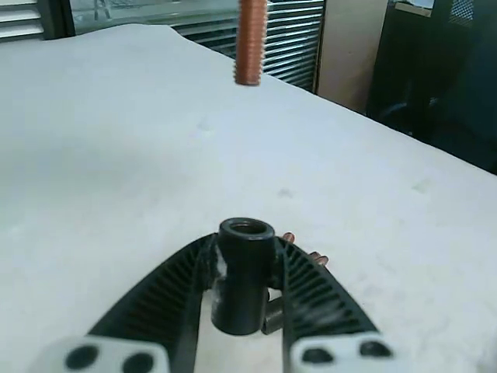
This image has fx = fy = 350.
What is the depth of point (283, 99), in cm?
50.8
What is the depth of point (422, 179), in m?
0.383
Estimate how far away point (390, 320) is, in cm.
23.9
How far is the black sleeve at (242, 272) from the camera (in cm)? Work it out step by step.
Actual size ≈ 4.3 cm
Edges: (232, 335), (251, 218)
Apparent size = sqrt((251 - 232)^2 + (335 - 218)^2) = 119 px
Depth = focal length * actual size / apparent size = 350 * 4.3 / 119 = 12.6 cm
